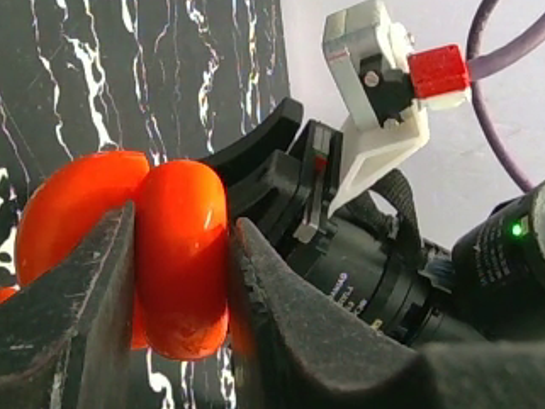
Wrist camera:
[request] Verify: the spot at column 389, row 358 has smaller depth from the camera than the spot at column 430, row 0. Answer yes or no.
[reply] yes
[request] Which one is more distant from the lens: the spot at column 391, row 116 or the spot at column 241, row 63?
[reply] the spot at column 241, row 63
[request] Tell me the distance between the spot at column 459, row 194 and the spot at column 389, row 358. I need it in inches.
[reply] 28.4 in
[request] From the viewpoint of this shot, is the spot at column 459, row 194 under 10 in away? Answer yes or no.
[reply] no
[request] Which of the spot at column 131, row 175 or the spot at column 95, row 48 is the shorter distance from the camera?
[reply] the spot at column 131, row 175
